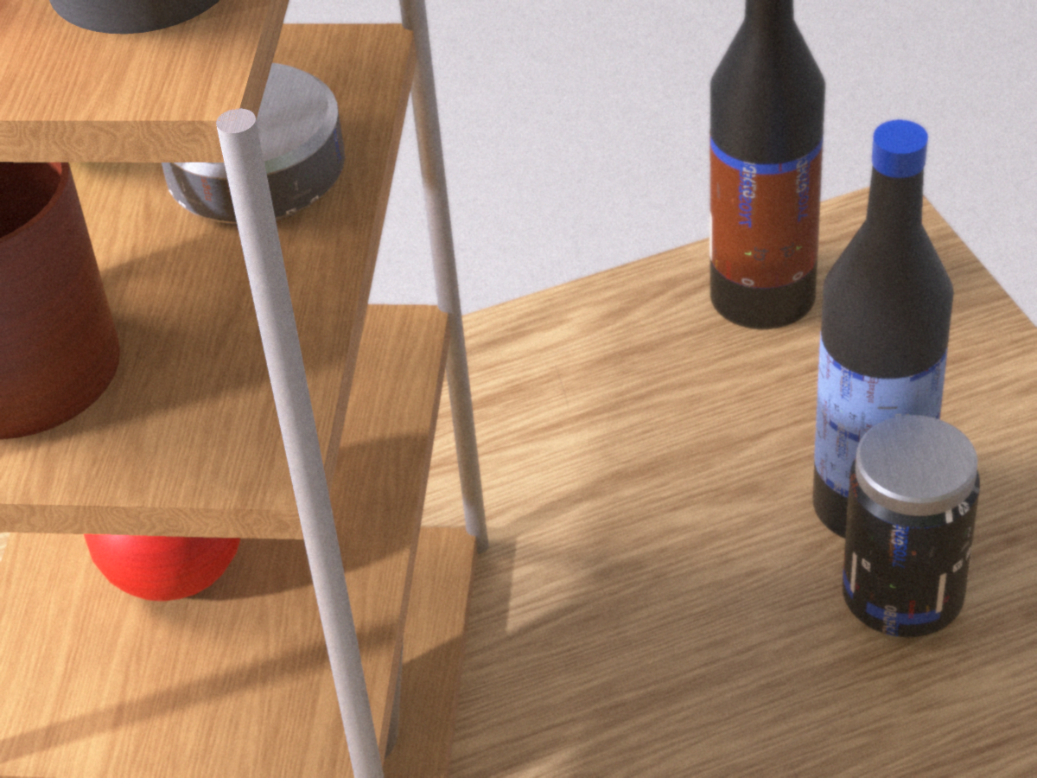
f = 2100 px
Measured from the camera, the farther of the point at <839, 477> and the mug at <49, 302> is the point at <839, 477>.
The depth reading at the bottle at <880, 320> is 1.20 metres.
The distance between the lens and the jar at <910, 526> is 1.21 metres.
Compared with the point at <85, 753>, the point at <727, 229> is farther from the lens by 0.43 metres.
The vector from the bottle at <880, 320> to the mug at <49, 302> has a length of 0.54 metres.
